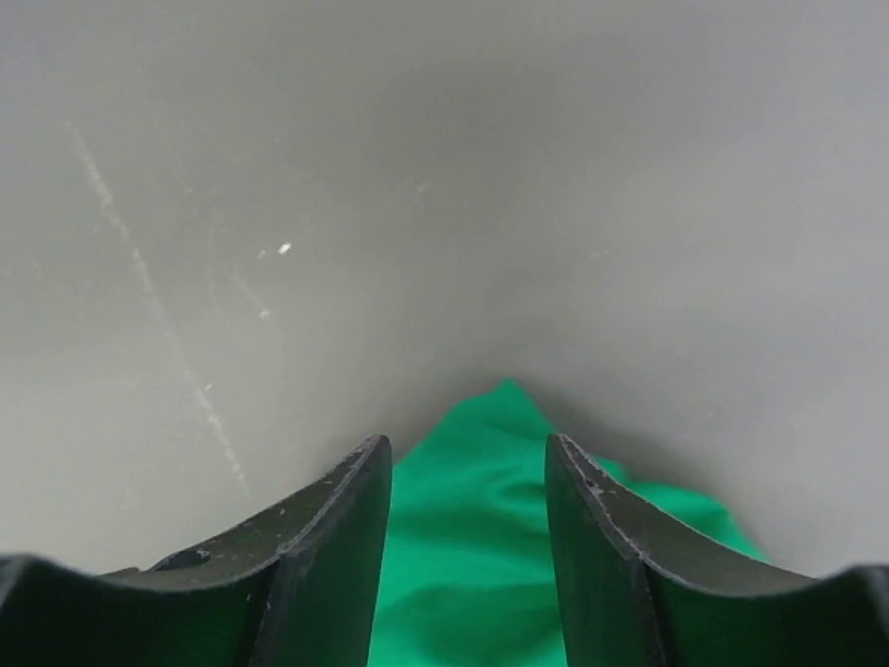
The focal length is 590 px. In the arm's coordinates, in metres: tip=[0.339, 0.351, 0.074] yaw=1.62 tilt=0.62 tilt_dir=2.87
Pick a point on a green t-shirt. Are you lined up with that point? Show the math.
Green t-shirt: at (467, 572)
Going straight down, the gripper lands at: (434, 382)
Offset right in the picture ~ 0.009 m
Offset up in the picture ~ -0.068 m
Picture right, in the arm's axes = (cos(yaw), sin(yaw)) = (cos(1.62), sin(1.62)) = (-0.049, 0.999)
Picture up, in the arm's axes = (-sin(yaw), cos(yaw)) = (-0.999, -0.049)
Move = offset right * picture right + offset up * picture up = 0.009 * (-0.049, 0.999) + (-0.068) * (-0.999, -0.049) = (0.067, 0.012) m
Goal = tip + move = (0.339, 0.351) + (0.067, 0.012) = (0.406, 0.363) m
Distance to move = sqrt(0.067**2 + 0.012**2) = 0.068 m
Lined up (within 0.02 m)? 0.068 >= 0.02, so no
